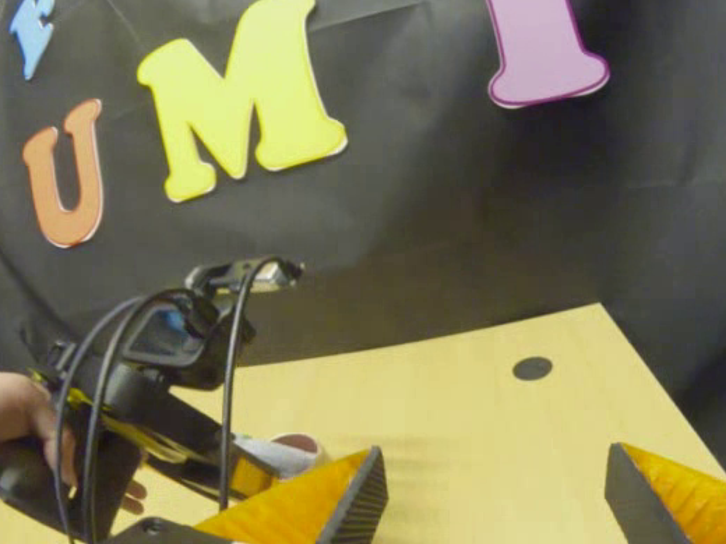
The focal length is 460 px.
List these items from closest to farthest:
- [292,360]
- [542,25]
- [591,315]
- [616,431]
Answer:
[616,431]
[542,25]
[591,315]
[292,360]

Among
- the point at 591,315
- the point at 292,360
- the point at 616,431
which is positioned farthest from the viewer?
the point at 292,360

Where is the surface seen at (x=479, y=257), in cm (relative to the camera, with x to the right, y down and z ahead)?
(16.2, -2.5, 62.7)

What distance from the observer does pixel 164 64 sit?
63.6 centimetres

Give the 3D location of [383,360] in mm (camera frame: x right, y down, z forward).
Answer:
(28, 150, 687)

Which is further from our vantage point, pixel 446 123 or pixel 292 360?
pixel 292 360

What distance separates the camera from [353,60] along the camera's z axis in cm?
56.3

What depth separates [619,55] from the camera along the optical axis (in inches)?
18.33

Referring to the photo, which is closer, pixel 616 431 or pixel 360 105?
pixel 616 431

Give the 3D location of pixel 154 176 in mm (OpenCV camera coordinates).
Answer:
(-363, -179, 707)

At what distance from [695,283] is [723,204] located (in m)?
0.148

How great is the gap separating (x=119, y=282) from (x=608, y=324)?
33.32 inches

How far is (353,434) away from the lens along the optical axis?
0.528 metres

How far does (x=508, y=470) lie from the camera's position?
38.8 centimetres

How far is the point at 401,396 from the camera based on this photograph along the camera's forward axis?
0.578m

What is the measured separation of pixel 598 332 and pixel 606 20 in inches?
19.19

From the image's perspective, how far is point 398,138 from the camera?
58.6 centimetres

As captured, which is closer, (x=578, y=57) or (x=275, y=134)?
(x=578, y=57)

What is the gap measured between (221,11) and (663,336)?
3.005 ft

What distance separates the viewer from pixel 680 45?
1.420 ft

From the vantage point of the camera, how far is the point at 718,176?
486mm

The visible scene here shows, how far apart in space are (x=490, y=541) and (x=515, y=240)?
0.441m

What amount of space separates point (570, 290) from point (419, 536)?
448mm
